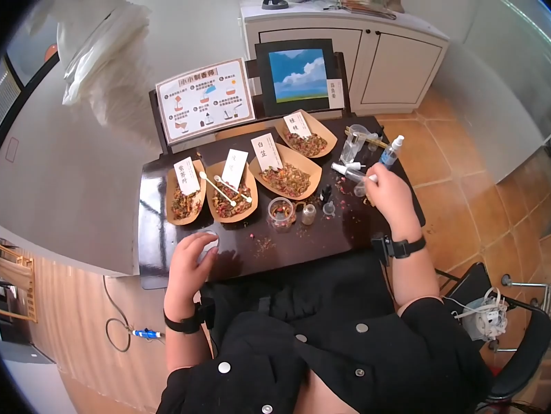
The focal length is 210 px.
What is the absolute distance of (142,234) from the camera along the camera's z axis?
1.88m

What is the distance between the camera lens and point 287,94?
1.945 feet

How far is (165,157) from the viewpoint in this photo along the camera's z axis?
64.9 centimetres

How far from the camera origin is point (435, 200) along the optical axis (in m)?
1.19

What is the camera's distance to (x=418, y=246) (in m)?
0.33

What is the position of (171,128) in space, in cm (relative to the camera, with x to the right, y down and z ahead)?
(-34.7, -25.7, 60.5)

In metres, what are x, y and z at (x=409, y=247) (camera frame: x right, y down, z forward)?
(0.247, 0.075, 0.330)

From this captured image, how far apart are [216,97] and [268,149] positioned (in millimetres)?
258

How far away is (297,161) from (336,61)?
38.3 cm

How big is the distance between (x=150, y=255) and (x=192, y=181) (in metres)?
1.76

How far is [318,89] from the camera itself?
1.949 feet

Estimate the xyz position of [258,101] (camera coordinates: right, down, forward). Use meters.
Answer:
(-0.056, -0.326, 0.599)

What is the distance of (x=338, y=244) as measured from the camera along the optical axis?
0.48 meters

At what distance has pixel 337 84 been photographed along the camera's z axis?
23.16 inches

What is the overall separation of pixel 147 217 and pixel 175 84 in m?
1.80

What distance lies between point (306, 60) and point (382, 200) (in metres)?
0.50

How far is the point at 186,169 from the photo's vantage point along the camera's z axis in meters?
0.55

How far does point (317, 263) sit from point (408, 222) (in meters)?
0.26
